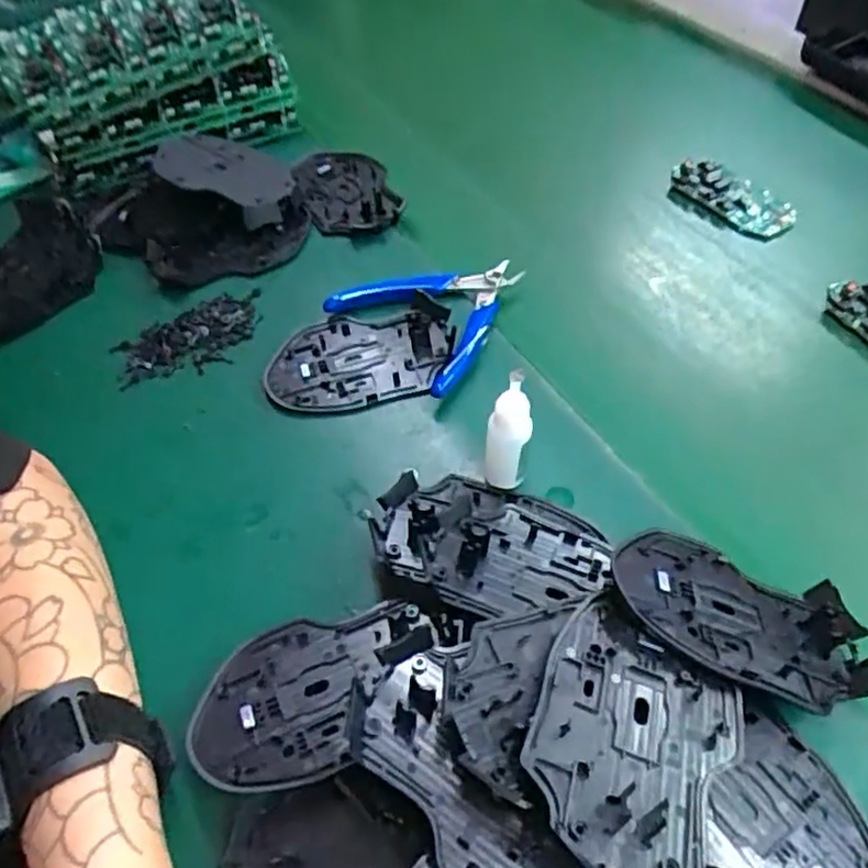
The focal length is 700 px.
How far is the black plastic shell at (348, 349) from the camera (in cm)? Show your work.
Edge pixels: (262, 381), (455, 339)
Real span across the view ≈ 12.2 cm
Span in the image = √((455 − 262)² + (381 − 339)²) = 198 px
Depth = focal length × real span ÷ span in the image = 700 × 12.2 ÷ 198 = 43.1 cm
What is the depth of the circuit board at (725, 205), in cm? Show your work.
Edge pixels: (673, 166), (788, 231)
Real span across the view ≈ 9.8 cm
Span in the image = √((788 − 673)² + (231 − 166)²) = 132 px
Depth = focal length × real span ÷ span in the image = 700 × 9.8 ÷ 132 = 52.0 cm
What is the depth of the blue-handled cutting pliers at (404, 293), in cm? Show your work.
Edge pixels: (330, 295), (452, 391)
Real span across the view ≈ 10.0 cm
Span in the image = √((452 − 330)² + (391 − 295)²) = 155 px
Depth = focal length × real span ÷ span in the image = 700 × 10.0 ÷ 155 = 45.2 cm
